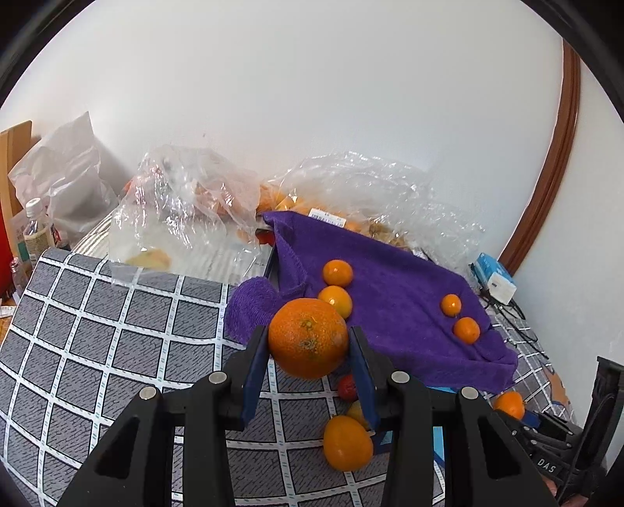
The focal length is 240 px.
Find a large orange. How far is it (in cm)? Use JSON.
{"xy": [308, 337], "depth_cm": 10.2}
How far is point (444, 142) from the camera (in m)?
0.40
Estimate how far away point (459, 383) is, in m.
0.20
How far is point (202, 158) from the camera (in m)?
0.27
